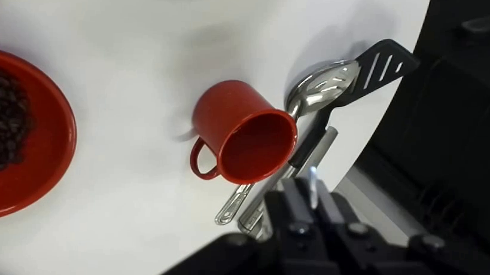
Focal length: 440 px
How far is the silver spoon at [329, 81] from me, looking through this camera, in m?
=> 0.478 meters
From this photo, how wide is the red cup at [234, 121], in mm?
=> 106 millimeters
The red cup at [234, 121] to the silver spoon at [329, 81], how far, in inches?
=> 5.5 inches
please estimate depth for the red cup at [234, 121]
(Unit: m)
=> 0.403 meters
